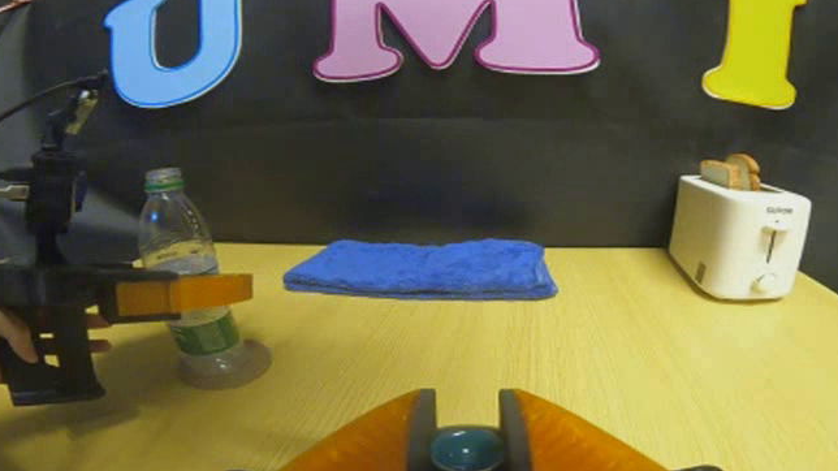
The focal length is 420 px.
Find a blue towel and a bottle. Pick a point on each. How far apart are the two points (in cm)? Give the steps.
Blue towel: at (482, 269), depth ≈ 55.9 cm
Bottle: at (221, 361), depth ≈ 31.9 cm
Difference in the image plane ≈ 25.8 cm
Depth difference = 55.9 - 31.9 = 24.0 cm
Distance = sqrt(difference in the image plane^2 + depth difference^2) = sqrt(25.8^2 + 24.0^2) = 35.2 cm
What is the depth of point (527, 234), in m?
0.661
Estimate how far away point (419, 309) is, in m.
0.503
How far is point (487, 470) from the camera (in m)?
0.098
